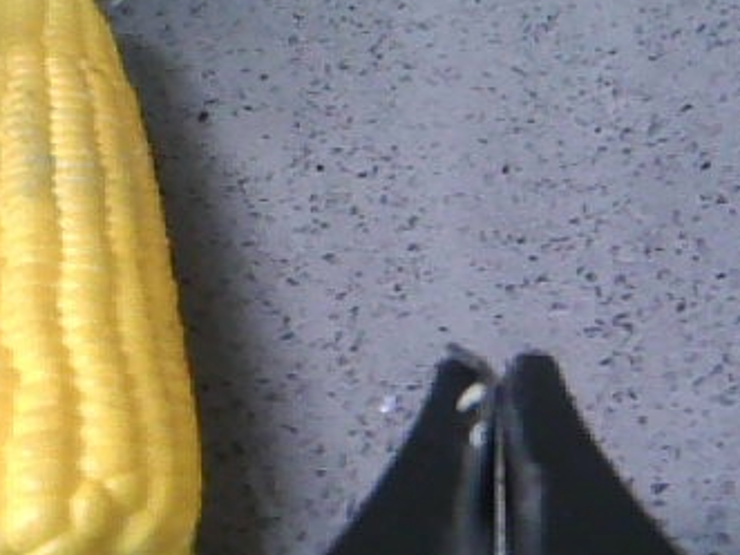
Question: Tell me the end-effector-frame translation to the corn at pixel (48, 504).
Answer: 2.7 in to the left, 1.6 in down, 1.5 in forward

